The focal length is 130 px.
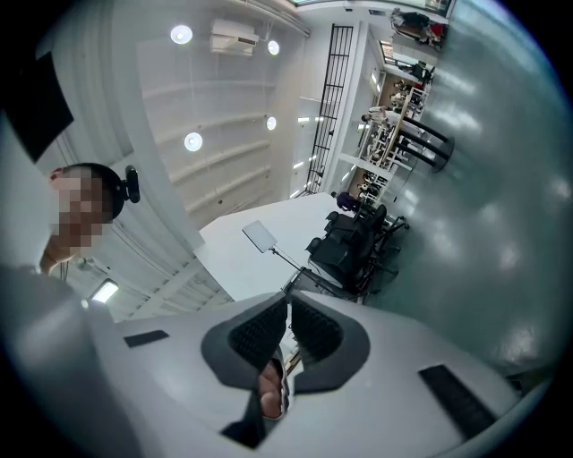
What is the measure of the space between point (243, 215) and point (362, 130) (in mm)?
6928

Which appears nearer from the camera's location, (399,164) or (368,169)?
(399,164)

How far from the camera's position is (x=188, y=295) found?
250.0cm

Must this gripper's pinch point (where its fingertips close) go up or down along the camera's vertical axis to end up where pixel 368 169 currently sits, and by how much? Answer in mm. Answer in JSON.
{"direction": "up", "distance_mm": 2290}

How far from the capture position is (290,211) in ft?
12.287

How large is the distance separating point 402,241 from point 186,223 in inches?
116.05

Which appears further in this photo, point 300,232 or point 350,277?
point 300,232

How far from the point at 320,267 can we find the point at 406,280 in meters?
1.487

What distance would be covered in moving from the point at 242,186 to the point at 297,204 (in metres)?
4.128

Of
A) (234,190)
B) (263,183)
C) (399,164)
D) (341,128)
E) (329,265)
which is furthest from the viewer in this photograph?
(263,183)

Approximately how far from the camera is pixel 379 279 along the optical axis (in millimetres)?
1603

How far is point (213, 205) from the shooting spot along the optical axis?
5.981m

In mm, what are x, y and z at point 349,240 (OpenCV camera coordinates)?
(1115, 262, 2317)

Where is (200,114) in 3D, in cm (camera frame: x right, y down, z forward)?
(-299.8, -379.2, 336.1)

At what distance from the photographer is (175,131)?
3.110 meters

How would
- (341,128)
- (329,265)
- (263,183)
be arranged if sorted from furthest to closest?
(263,183) > (341,128) > (329,265)

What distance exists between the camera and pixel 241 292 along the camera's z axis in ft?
5.519

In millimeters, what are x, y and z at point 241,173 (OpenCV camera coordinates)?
(-2355, -2666, 6401)

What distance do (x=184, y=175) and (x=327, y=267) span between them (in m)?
5.648

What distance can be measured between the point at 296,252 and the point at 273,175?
6.678 metres

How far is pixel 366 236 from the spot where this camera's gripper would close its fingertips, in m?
2.001

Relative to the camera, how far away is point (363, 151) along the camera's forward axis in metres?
5.383

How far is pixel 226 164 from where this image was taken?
5.485 m

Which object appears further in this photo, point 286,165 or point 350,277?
point 286,165

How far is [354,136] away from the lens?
519.1 cm

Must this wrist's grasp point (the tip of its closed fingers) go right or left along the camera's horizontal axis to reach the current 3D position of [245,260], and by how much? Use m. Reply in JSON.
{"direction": "left", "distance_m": 0.687}

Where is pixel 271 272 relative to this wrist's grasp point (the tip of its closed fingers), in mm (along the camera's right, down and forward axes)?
(-245, 678, 1936)
